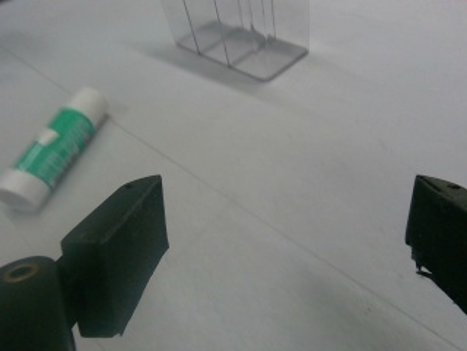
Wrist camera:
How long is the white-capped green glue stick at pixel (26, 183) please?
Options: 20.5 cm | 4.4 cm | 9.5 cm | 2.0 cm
9.5 cm
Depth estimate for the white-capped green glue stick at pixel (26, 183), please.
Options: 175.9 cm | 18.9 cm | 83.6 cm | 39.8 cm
18.9 cm
